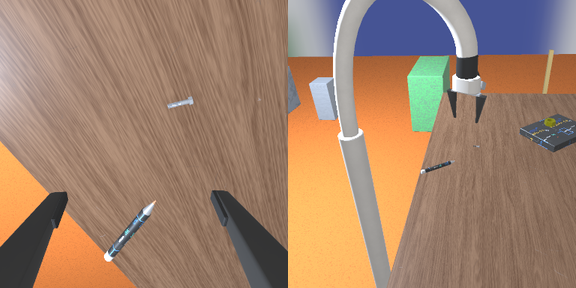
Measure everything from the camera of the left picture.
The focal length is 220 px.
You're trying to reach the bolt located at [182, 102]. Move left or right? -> Right.
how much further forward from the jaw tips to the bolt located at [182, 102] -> 92 millimetres.
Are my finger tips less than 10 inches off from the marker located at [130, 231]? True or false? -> True.
